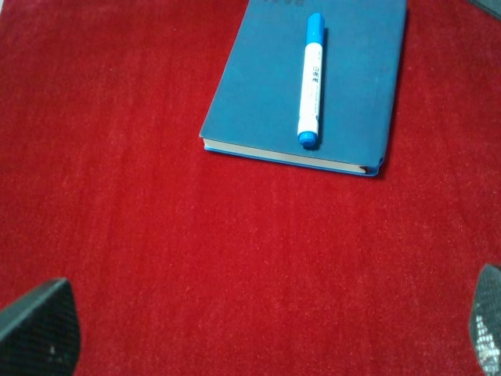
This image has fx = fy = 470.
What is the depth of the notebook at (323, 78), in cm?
42.6
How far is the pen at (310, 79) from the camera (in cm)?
42.1
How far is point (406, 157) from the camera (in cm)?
39.9
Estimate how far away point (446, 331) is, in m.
0.33
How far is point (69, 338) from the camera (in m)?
0.11
